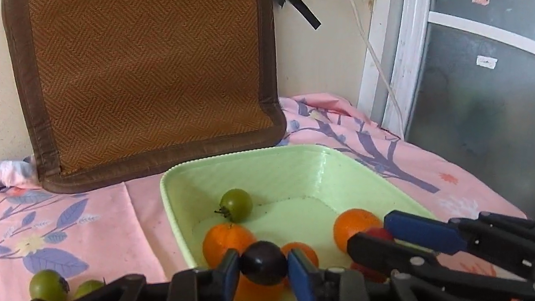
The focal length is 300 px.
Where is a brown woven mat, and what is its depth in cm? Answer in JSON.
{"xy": [147, 61], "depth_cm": 34.4}
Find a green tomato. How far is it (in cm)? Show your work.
Pixel: (237, 205)
Edge pixels: (226, 218), (246, 191)
Apparent size = √((246 - 226)² + (218 - 191)²) = 34 px
Physical size ≈ 2.8 cm
Distance = focal length · physical size / apparent size = 300 · 2.8 / 34 = 24.7 cm
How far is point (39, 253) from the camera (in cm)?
19.6
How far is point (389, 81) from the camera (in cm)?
55.5
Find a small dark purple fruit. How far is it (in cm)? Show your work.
Pixel: (263, 263)
Edge pixels: (246, 249), (283, 279)
Apparent size = √((283 - 246)² + (279 - 249)²) = 48 px
Physical size ≈ 2.3 cm
Distance = focal length · physical size / apparent size = 300 · 2.3 / 48 = 14.4 cm
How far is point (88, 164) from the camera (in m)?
0.337
